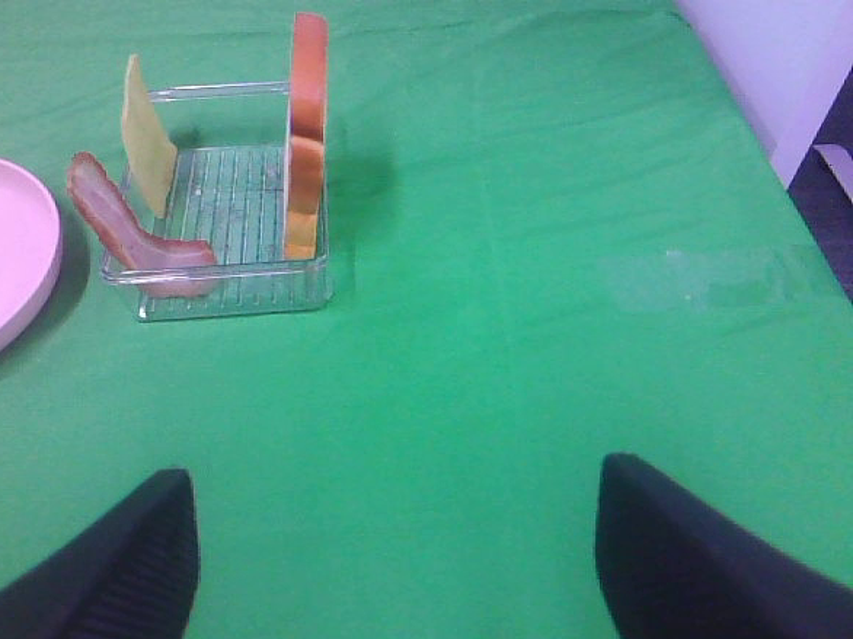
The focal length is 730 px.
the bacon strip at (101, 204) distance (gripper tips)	0.362 m.
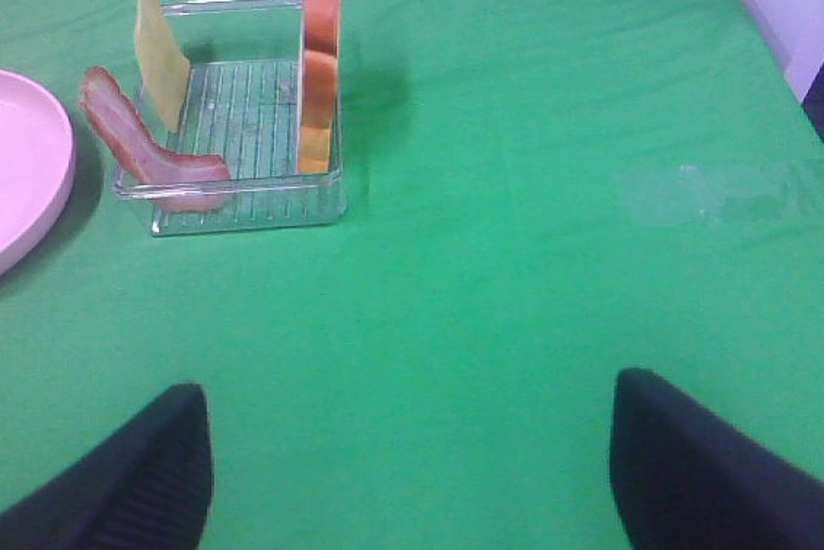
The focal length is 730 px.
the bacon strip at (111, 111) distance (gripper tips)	0.363 m.
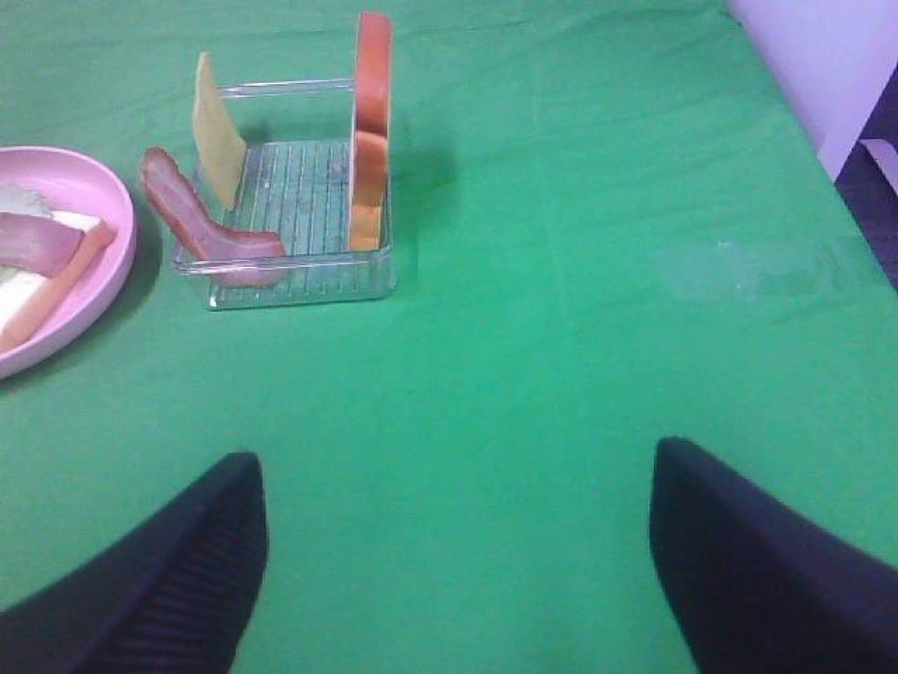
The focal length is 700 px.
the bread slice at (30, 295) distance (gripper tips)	0.411 m.
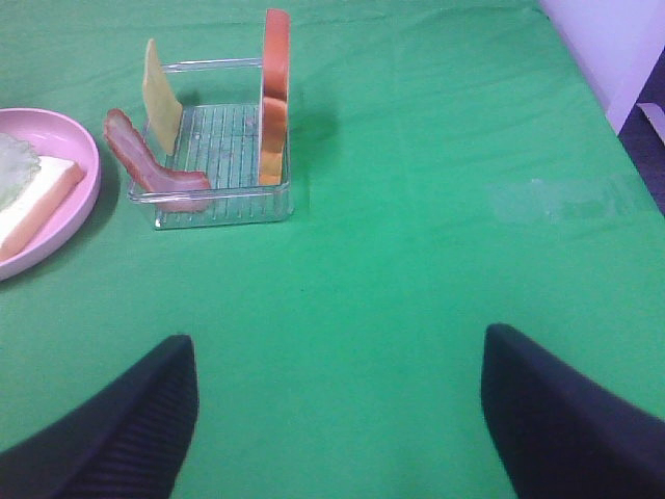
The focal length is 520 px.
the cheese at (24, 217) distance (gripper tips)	0.411 m.
